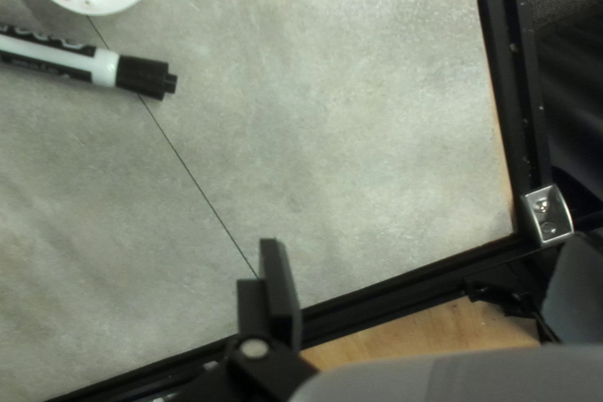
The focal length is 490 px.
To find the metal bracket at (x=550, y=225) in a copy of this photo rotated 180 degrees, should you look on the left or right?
Left

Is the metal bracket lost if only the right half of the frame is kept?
No

